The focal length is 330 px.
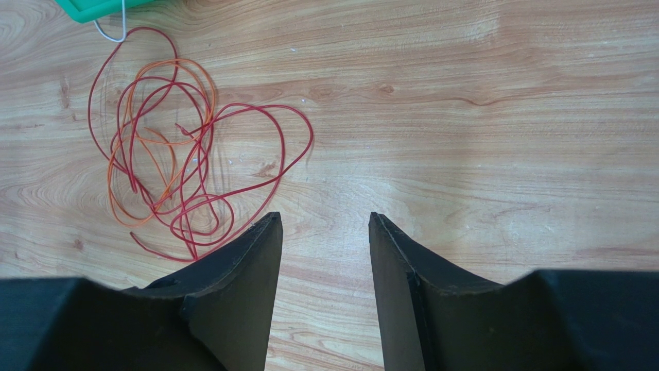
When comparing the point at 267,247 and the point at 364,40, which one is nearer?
the point at 267,247

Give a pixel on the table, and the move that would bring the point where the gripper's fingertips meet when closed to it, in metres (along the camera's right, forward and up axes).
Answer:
(503, 116), offset (0.107, 0.048, 0.058)

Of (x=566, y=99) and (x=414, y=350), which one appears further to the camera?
(x=566, y=99)

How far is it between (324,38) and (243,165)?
11.7 cm

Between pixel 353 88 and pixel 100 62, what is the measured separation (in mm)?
285

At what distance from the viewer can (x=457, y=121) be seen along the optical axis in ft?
0.682

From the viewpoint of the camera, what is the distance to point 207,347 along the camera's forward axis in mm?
62

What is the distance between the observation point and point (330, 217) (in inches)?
9.62

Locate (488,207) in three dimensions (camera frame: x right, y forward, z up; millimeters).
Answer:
(100, 202, -14)

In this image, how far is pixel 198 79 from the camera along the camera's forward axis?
0.292 metres

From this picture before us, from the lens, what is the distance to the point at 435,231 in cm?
21.5

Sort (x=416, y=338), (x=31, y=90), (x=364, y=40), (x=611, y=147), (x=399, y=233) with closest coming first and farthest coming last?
(x=416, y=338) → (x=399, y=233) → (x=611, y=147) → (x=364, y=40) → (x=31, y=90)

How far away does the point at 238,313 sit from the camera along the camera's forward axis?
0.263 feet

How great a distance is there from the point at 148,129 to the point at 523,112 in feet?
1.028

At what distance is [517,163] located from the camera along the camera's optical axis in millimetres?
195

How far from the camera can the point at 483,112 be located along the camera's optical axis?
0.662 feet

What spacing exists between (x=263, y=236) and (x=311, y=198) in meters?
0.139

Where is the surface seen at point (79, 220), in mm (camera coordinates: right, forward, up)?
(-275, 367, -40)
